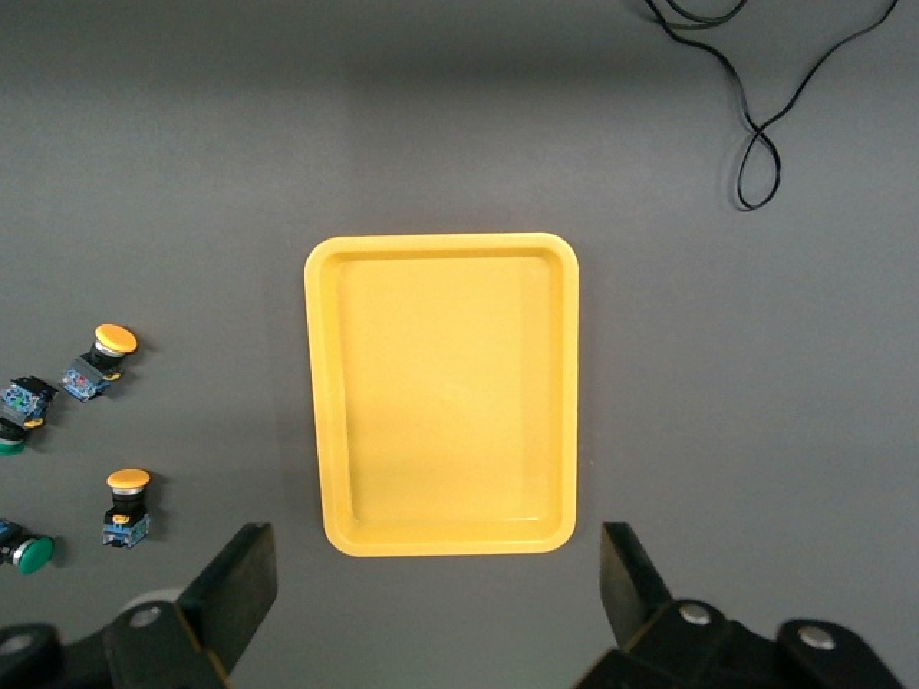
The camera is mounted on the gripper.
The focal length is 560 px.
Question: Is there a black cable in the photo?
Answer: Yes, a thin black cable is at the upper right.

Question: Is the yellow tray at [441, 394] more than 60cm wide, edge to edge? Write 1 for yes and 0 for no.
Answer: 0

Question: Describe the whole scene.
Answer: An empty yellow tray with rounded corners sits in the middle of a grey surface. Four small dark objects with orange or green round ends and blue patterned parts lie on the left, and a thin black cable loops in at the upper right. Black gripper fingers reach in from the bottom corners.

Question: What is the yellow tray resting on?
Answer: A plain grey surface

